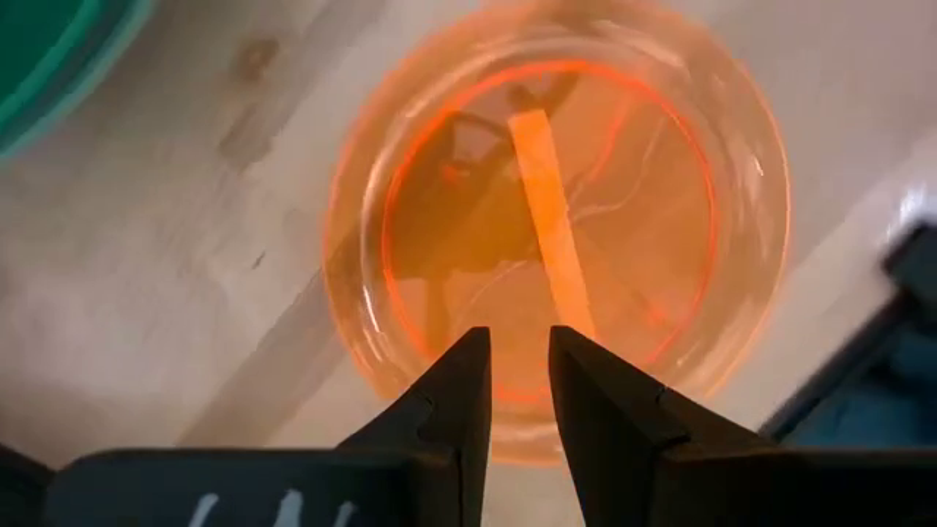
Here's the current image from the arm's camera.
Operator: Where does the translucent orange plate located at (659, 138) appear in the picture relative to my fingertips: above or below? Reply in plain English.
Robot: The translucent orange plate located at (659, 138) appears above the fingertips in the picture.
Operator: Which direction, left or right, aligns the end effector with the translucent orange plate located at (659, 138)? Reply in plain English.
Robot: Relative to the end effector, the translucent orange plate falls on the right.
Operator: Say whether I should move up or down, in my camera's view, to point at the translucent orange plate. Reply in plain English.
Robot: Pointing the TCP at the translucent orange plate means moving it in the image up.
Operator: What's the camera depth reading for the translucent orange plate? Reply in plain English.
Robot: The camera depth at the translucent orange plate is 16.3 cm.
